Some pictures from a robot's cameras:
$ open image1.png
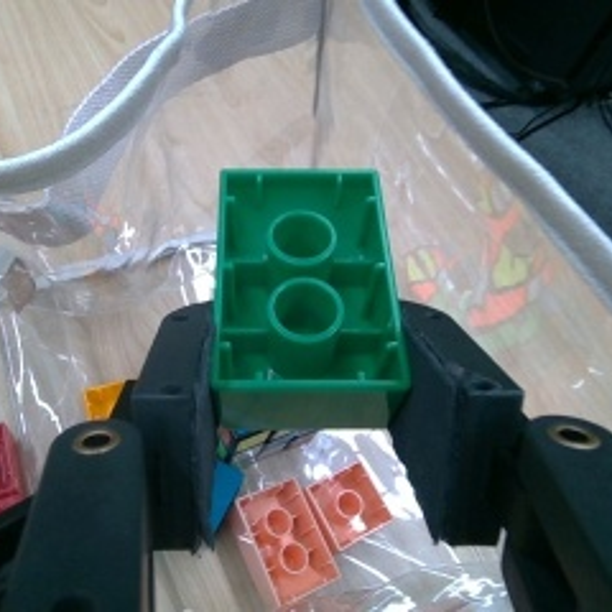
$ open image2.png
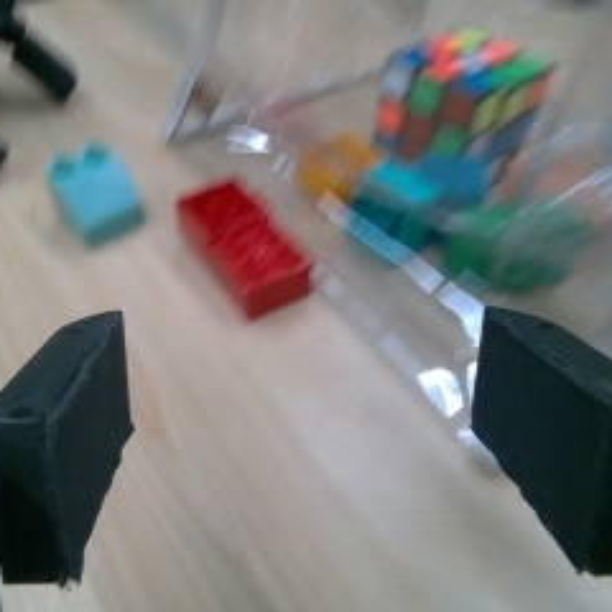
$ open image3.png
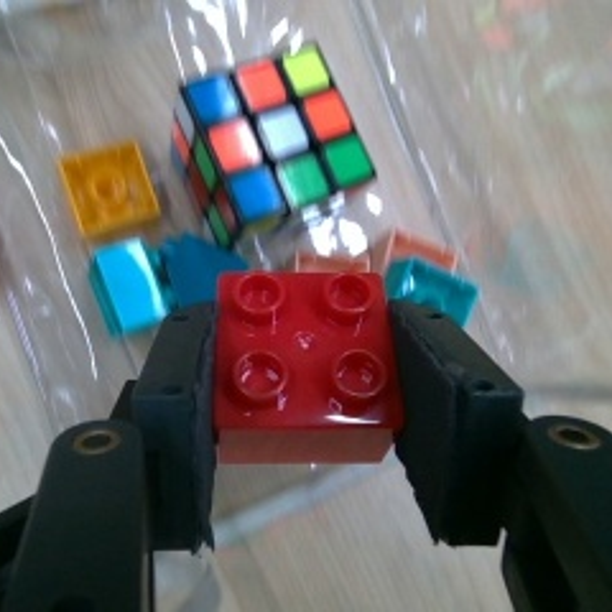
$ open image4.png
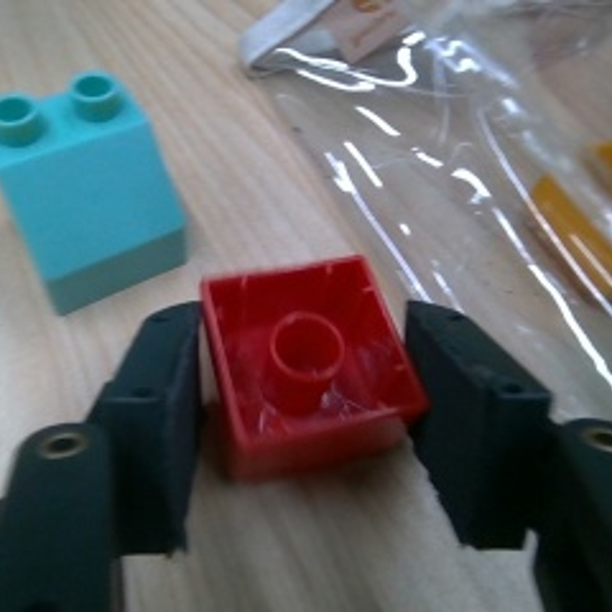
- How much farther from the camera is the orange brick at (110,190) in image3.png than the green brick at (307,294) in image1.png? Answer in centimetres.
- 12.9 cm
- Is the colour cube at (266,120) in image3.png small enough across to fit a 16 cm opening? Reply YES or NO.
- YES
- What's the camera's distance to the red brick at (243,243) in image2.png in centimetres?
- approx. 22.7 cm
